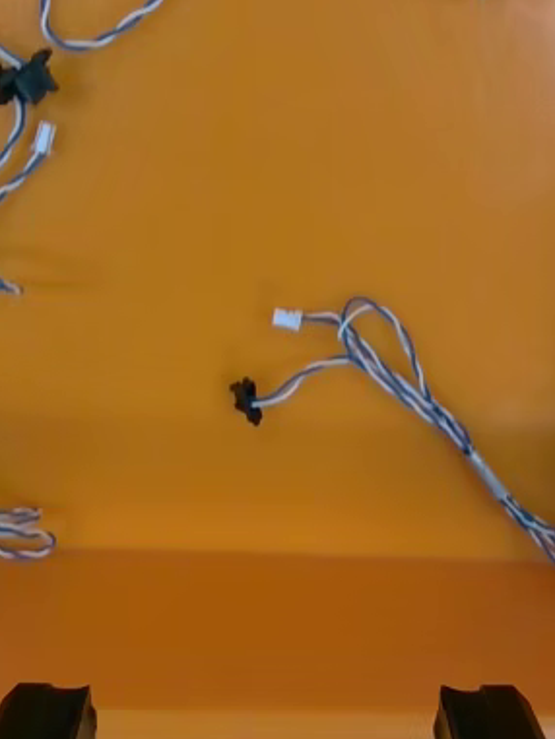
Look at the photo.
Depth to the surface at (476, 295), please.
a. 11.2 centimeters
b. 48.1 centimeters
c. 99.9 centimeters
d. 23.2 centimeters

d. 23.2 centimeters

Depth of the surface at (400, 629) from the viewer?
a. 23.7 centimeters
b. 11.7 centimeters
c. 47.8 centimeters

a. 23.7 centimeters

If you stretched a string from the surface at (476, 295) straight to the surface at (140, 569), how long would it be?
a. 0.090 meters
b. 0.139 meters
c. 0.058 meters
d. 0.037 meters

b. 0.139 meters

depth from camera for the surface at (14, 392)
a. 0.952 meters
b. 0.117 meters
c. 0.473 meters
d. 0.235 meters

d. 0.235 meters

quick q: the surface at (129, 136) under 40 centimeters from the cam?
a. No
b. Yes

b. Yes

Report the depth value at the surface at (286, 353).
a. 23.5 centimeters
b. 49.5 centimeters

a. 23.5 centimeters

